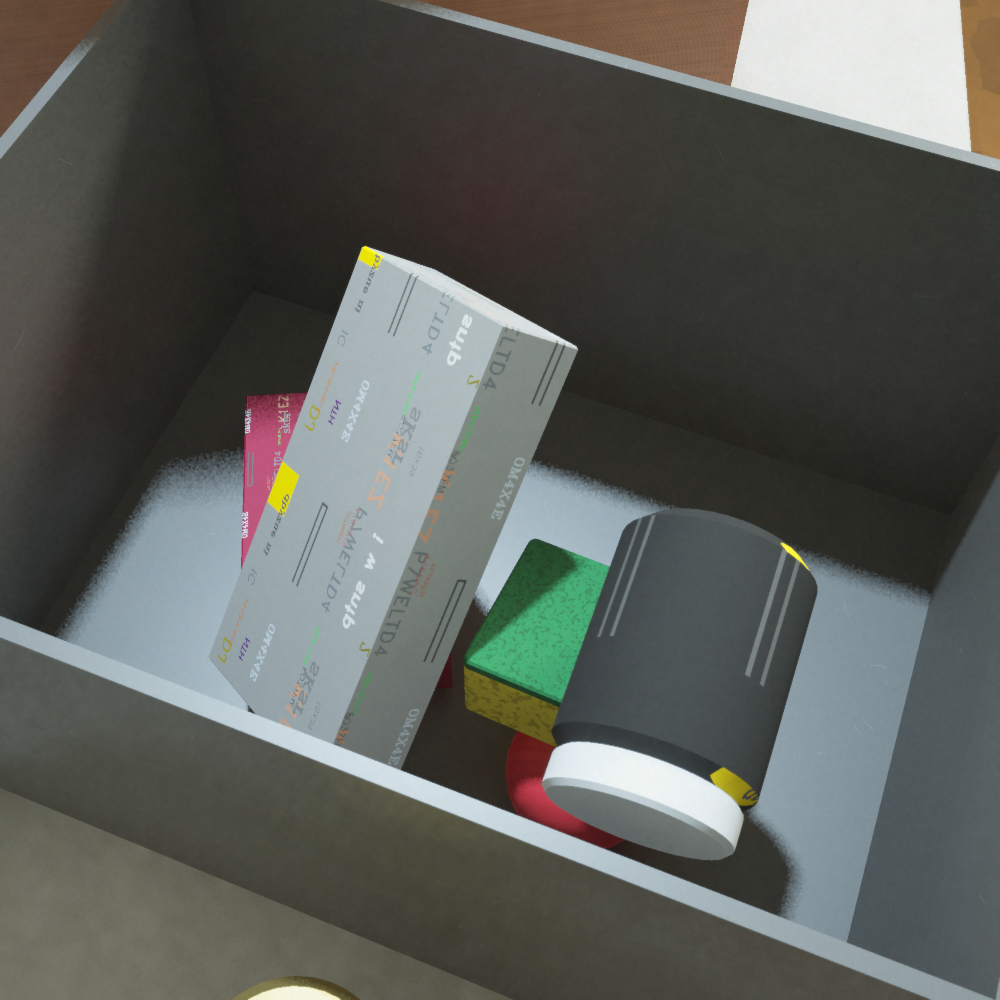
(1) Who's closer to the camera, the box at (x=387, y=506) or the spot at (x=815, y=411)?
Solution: The box at (x=387, y=506) is closer.
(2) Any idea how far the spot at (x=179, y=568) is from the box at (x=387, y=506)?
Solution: roughly 0.201 m
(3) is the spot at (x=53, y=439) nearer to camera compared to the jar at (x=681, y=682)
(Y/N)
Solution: N
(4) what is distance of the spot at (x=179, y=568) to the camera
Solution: Maybe 0.631 m.
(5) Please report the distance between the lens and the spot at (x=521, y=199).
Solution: 0.582 m or so.
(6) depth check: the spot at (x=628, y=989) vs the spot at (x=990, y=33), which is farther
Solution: The spot at (x=990, y=33) is more distant.
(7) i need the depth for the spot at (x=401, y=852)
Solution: Looks like 0.405 m.
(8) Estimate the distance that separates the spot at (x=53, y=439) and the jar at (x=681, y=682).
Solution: About 0.308 m, straight-line.
